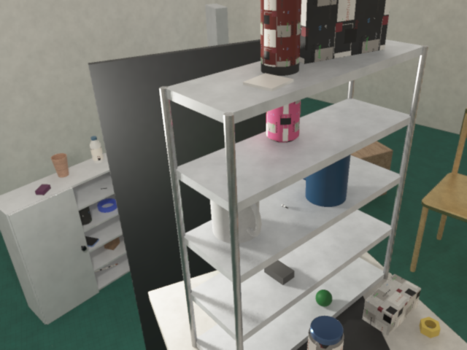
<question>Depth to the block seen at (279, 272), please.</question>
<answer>In camera coordinates, the block seen at (279, 272) has a depth of 92 cm.</answer>
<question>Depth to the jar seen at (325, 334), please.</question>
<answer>In camera coordinates, the jar seen at (325, 334) has a depth of 82 cm.</answer>
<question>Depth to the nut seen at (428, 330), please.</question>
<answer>In camera coordinates, the nut seen at (428, 330) has a depth of 97 cm.</answer>
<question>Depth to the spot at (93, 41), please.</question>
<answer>In camera coordinates, the spot at (93, 41) has a depth of 324 cm.</answer>
